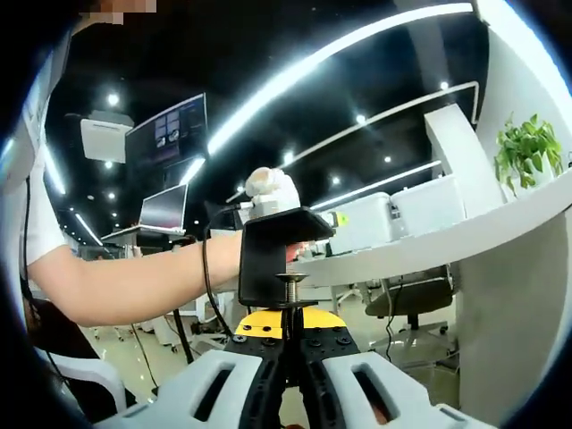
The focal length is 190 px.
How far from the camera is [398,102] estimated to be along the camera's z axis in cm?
243.6

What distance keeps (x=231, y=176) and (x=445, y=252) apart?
14.810 feet

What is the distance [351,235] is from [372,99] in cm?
261.5

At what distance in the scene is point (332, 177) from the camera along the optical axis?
474.0cm

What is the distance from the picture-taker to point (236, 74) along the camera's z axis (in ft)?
6.232

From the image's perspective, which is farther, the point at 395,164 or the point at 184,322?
the point at 395,164

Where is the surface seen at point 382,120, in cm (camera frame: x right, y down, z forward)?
(159.7, -175.8, 290.1)

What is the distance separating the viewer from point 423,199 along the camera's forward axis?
0.789 m

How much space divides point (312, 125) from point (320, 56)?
5.423 feet

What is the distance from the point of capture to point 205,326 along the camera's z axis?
1.484 metres

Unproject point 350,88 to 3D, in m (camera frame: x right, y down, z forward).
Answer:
(0.825, -1.916, 2.306)

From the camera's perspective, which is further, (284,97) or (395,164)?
(395,164)

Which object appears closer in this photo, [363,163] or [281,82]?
[281,82]

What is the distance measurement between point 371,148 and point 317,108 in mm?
1652

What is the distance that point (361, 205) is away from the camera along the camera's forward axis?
3.265ft

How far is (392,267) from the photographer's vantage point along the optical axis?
0.117 m

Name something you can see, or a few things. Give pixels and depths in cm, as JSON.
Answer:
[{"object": "white desk", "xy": [428, 246], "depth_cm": 10.2}, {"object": "black c-clamp", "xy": [273, 256], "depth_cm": 12.8}]

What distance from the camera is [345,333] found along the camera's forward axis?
0.236 feet
